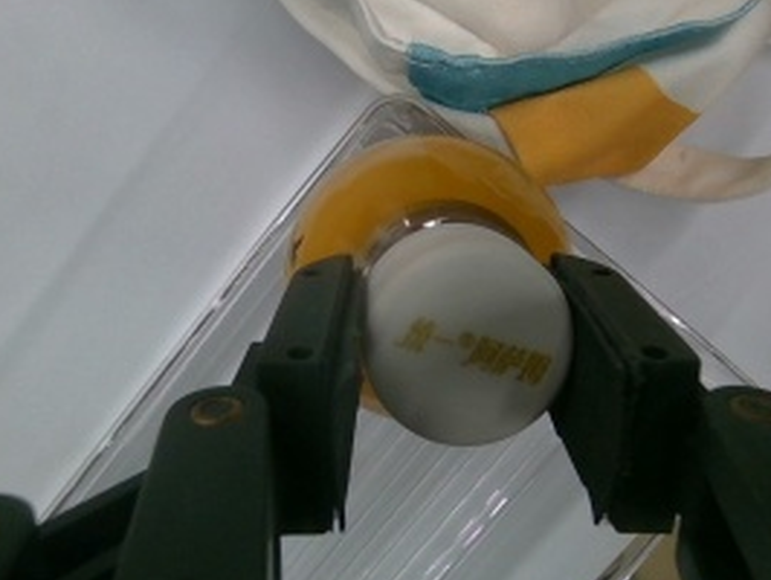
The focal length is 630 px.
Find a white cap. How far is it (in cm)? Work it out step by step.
Location: (468, 329)
Opposite edges: (366, 330), (569, 330)
Apparent span = 569 − 366 = 203 px
True span ≈ 2.8 cm
Distance = focal length × true span ÷ apparent span = 630 × 2.8 ÷ 203 = 8.7 cm
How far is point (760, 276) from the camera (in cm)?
26.8
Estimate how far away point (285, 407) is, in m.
0.073
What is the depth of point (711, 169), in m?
0.211
